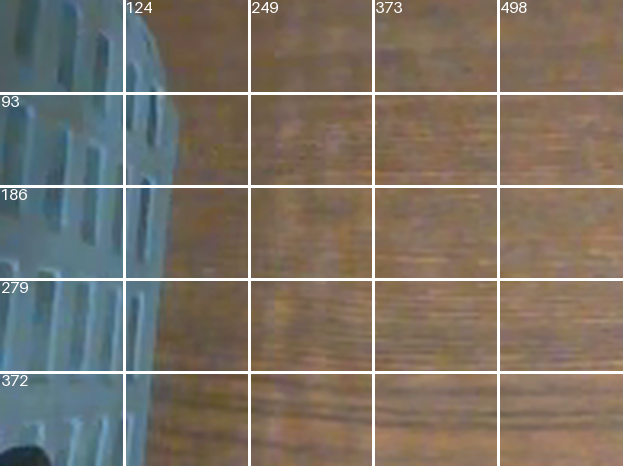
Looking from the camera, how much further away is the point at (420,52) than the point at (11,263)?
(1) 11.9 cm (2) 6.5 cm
(1)
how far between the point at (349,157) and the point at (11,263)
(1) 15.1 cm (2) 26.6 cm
(1)
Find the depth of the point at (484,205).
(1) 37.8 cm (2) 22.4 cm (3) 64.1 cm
(1)
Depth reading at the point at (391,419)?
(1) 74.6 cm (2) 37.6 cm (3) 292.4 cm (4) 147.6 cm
(2)
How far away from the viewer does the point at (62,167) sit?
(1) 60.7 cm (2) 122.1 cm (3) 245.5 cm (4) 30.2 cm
(4)
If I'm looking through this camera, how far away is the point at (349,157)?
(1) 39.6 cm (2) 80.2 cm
(1)
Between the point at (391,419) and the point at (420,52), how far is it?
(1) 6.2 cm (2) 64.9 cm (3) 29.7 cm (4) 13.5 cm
(4)
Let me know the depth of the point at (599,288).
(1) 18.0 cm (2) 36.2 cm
(2)
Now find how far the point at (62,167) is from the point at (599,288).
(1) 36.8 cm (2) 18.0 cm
(2)
